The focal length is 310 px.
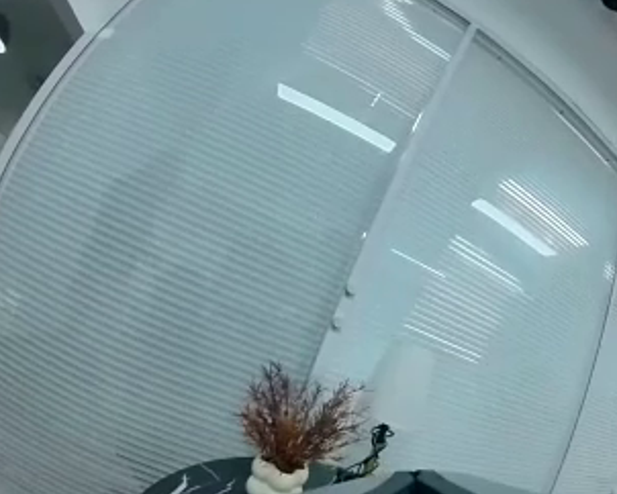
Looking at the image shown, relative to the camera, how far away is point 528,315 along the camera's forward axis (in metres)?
0.847

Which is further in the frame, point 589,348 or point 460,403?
point 589,348

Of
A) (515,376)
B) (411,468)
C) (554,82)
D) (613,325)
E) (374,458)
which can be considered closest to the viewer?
(374,458)

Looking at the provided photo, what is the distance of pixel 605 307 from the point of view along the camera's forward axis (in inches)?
35.16

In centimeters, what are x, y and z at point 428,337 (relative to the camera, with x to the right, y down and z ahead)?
(33.3, 25.4, 80.3)

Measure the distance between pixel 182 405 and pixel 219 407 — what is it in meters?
0.093

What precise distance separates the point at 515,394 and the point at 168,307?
1081 millimetres

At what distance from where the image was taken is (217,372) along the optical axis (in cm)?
74.3

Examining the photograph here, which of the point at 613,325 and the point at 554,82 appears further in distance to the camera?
the point at 554,82

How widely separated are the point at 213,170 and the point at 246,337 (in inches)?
17.01

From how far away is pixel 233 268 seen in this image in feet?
2.625

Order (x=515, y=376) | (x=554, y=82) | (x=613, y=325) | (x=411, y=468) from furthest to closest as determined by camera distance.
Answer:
(x=554, y=82), (x=613, y=325), (x=515, y=376), (x=411, y=468)

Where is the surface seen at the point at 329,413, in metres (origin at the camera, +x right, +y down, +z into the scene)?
(0.025, 0.295, 0.506)

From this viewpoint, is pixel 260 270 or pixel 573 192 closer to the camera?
pixel 260 270

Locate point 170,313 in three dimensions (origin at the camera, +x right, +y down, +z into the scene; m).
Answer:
(-0.342, 0.148, 0.765)

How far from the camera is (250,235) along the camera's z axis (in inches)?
32.31

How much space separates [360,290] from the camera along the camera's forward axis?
81.6 cm

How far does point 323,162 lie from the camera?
88.1cm

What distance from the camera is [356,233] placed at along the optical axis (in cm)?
85.1

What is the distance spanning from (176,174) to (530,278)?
3.677 ft

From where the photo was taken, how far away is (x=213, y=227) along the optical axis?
2.678 ft

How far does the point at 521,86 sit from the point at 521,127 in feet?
0.722

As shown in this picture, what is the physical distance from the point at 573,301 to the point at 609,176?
2.370ft
